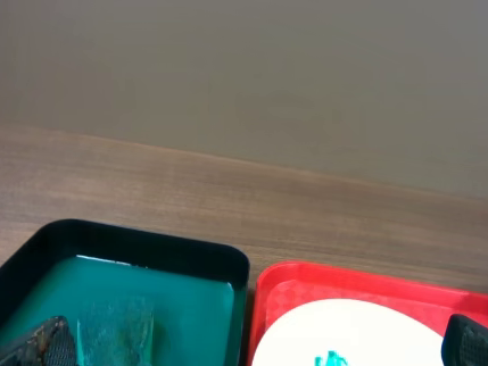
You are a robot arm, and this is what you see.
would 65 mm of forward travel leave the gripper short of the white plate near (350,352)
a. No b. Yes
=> b
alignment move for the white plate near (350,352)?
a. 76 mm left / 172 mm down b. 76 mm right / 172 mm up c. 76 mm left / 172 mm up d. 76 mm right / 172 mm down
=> d
